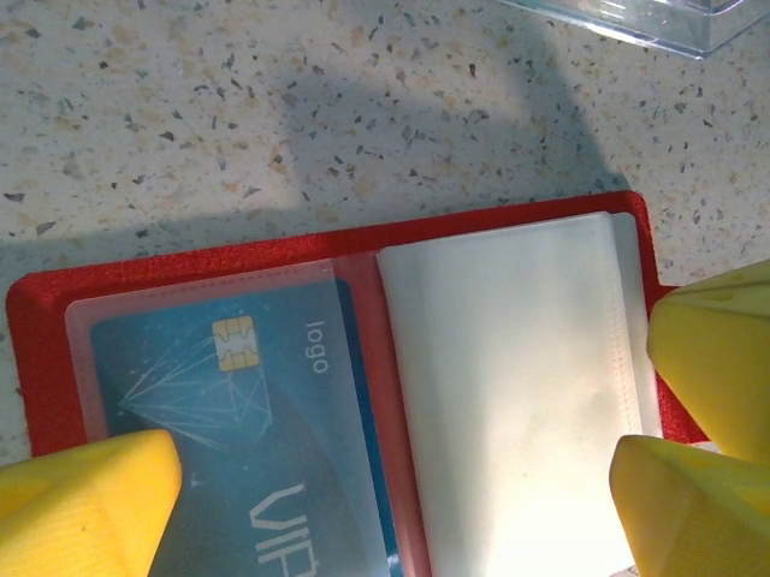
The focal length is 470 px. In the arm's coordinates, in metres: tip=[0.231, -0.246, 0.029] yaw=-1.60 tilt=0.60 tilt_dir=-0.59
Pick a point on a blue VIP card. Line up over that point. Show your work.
Blue VIP card: pixel (241, 409)
Spot straight below the gripper: (368, 437)
Error right in the image ≈ -0.028 m
Error up in the image ≈ 0.008 m
Image right, in the arm's axes = (cos(yaw), sin(yaw)) = (cos(-1.60), sin(-1.60)) = (-0.029, -1.000)
Image up, in the arm's axes = (-sin(yaw), cos(yaw)) = (1.000, -0.029)
Move = error right · image right + error up · image up = -0.028 · (-0.029, -1.000) + 0.008 · (1.000, -0.029) = (0.009, 0.028) m
Target = tip + move = (0.231, -0.246) + (0.009, 0.028) = (0.240, -0.218) m
Distance to move = √(0.009² + 0.028²) = 0.029 m
Lined up before the move (within 0.02 m)? 0.029 ≥ 0.02, so no
